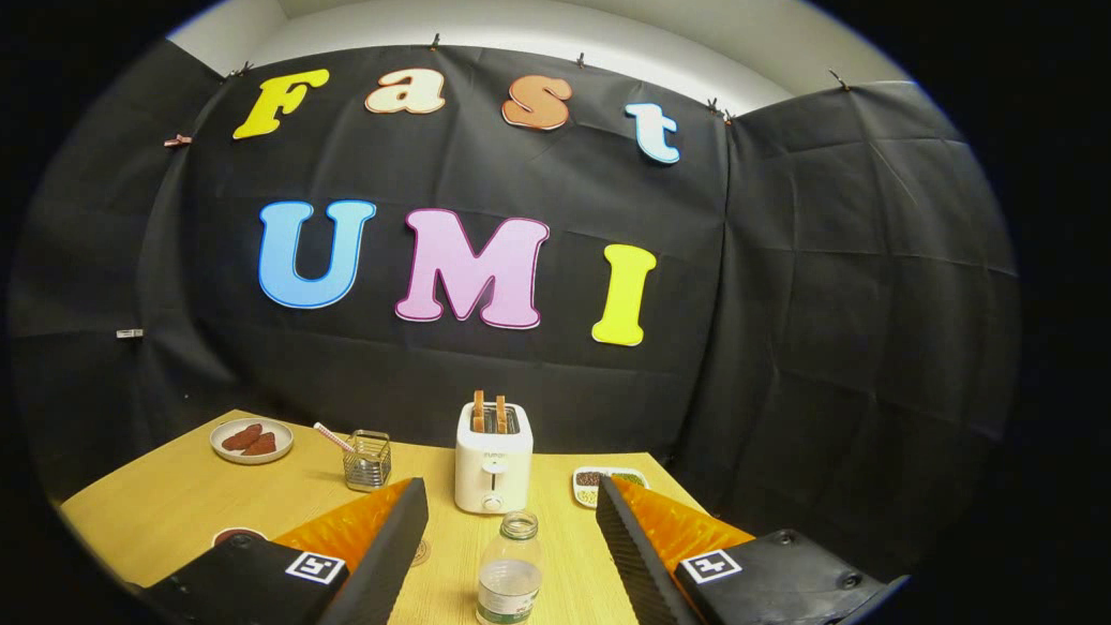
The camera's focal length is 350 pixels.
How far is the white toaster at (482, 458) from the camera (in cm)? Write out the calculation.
Real size ≈ 11.3 cm
Edge pixels: (455, 457), (530, 460)
Apparent size = √((530 - 455)² + (460 - 457)²) = 75 px
Distance = focal length × real size / apparent size = 350 × 11.3 / 75 = 52.7 cm
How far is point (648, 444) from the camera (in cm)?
93.3
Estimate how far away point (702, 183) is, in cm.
89.3
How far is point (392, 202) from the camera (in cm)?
75.7
